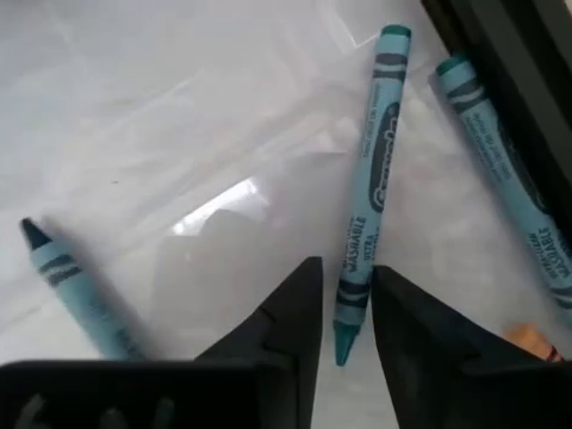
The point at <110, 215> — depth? ~4.8 inches
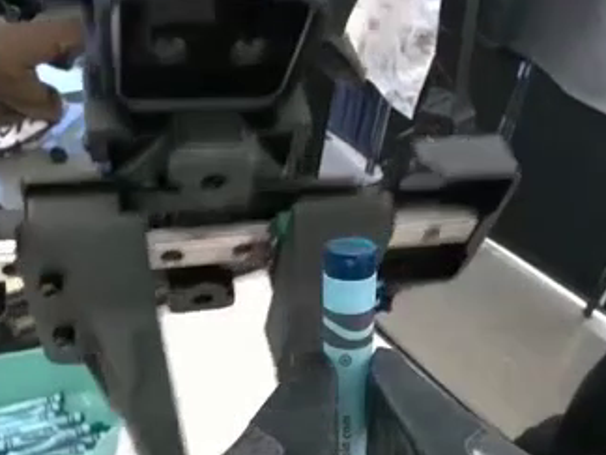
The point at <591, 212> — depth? ~79.9 inches
